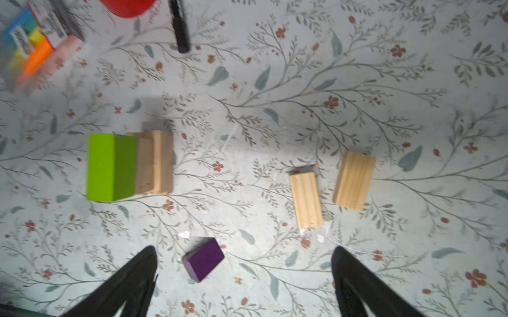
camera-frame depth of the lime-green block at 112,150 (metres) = 0.165
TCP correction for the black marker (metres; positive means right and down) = [-0.085, -0.127]
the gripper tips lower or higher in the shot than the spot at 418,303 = higher
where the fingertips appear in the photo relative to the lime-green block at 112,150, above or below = below
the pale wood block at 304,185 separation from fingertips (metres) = 0.136
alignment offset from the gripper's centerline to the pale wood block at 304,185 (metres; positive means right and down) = [0.072, 0.037]
